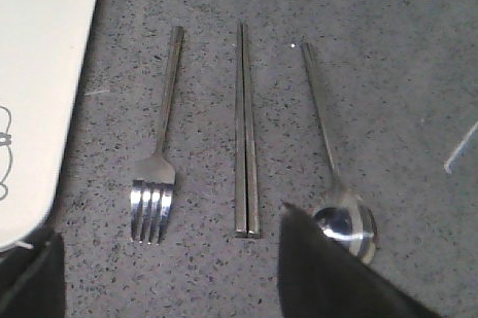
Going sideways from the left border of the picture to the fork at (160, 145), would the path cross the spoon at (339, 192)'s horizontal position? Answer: no
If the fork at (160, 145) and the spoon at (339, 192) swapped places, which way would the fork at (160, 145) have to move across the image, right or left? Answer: right
